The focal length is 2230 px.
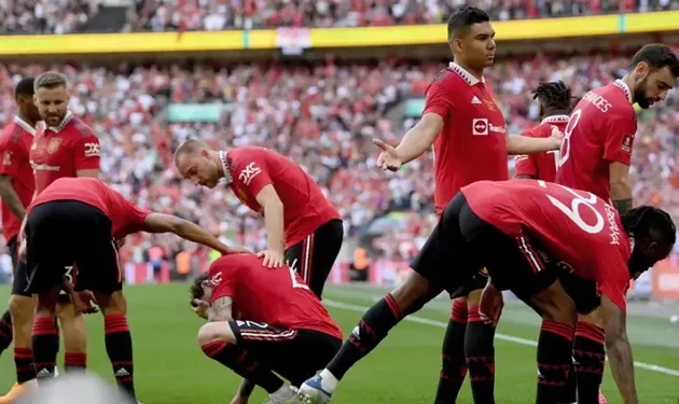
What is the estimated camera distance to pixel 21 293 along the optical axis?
54.4ft

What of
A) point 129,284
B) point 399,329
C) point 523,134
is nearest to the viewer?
point 523,134

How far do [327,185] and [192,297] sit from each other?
5437 centimetres

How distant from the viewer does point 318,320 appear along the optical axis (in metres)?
13.9

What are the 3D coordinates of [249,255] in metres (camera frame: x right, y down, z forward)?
(-0.57, 0.34, 14.05)

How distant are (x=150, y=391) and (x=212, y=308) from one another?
180 inches

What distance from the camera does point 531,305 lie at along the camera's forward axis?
12641 millimetres

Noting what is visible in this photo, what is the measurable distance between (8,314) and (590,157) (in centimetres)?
614

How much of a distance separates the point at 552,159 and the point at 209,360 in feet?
24.6

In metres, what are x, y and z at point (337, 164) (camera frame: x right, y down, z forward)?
(-0.05, -1.19, 70.62)

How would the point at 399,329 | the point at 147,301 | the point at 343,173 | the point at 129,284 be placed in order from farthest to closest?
1. the point at 343,173
2. the point at 129,284
3. the point at 147,301
4. the point at 399,329

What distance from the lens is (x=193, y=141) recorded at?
14367 millimetres

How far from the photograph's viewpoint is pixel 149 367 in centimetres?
2195

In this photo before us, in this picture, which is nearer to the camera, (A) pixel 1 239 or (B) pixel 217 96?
(A) pixel 1 239

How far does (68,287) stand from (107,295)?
1.22 metres

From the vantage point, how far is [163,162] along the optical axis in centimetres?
7144

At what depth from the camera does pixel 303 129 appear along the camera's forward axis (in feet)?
242

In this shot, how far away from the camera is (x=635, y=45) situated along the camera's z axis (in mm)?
78750

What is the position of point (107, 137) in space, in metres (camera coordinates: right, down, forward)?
(-7.56, -2.10, 72.69)

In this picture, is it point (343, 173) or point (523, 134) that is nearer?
point (523, 134)

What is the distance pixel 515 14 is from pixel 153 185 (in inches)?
651

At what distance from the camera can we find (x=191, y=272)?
200ft

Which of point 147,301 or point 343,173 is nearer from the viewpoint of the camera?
point 147,301
